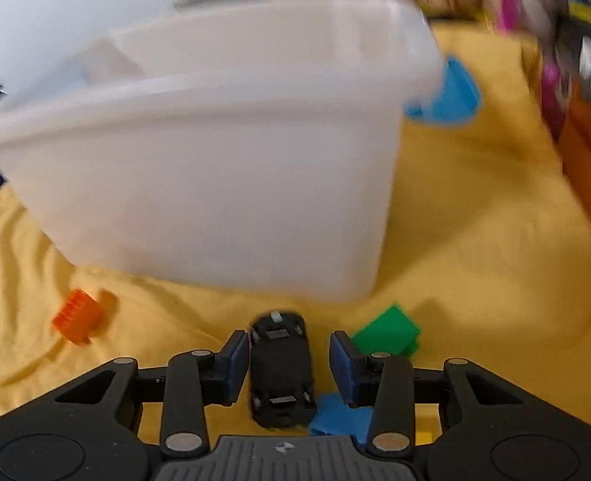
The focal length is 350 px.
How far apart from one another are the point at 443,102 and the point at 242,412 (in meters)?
0.18

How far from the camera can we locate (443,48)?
27.1cm

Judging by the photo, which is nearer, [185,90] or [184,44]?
[185,90]

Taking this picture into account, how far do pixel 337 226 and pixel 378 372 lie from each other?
7.1 centimetres

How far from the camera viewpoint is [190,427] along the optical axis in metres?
0.06

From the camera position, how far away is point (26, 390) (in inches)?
6.71

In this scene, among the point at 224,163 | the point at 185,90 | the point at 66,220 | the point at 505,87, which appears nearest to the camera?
the point at 185,90

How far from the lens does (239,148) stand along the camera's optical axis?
0.12m

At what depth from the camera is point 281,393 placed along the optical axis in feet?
0.50

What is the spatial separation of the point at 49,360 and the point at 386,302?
225 mm

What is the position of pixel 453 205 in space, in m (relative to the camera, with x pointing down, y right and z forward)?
(-0.026, 0.115, 0.239)

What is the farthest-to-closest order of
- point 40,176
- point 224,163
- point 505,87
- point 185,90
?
point 505,87 → point 40,176 → point 224,163 → point 185,90

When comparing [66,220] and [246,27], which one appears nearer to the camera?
[66,220]

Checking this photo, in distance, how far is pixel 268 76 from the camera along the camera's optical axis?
93mm

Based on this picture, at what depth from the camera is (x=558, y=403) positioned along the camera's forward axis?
0.435ft

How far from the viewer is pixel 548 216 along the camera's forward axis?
8.47 inches

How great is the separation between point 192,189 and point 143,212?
0.04 m

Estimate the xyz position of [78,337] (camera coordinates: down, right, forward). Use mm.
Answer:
(61, -141, 191)

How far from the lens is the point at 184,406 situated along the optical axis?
6.8 centimetres

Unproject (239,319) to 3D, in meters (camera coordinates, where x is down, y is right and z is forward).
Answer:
(0.045, -0.032, 0.199)

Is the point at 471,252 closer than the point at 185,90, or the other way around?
the point at 185,90

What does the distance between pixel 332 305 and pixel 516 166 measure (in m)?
0.20

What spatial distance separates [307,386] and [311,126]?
4.43 inches
